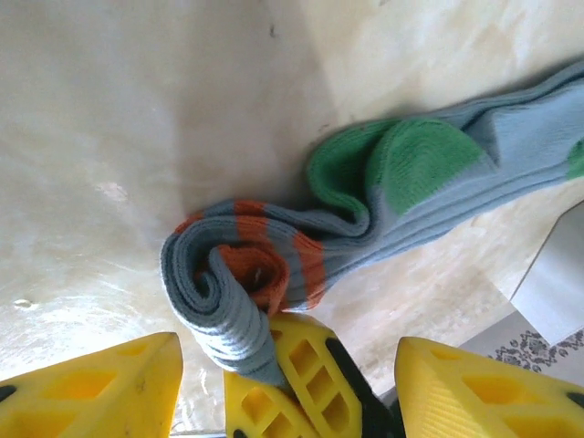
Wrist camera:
- Determine the distance from the spot at (428, 197) to the surface at (527, 370).
- Roughly 3.4 inches.
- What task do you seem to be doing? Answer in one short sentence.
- I seem to be rolling up socks on a flat surface.
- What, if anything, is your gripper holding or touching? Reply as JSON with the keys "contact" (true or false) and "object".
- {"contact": true, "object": "the curled end of the sock fabric"}
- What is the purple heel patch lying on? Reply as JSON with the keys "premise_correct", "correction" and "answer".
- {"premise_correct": false, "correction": "The heel patch is green, not purple.", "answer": "The sock fabric with the green heel patch is lying on a pale, beige, shiny surface."}
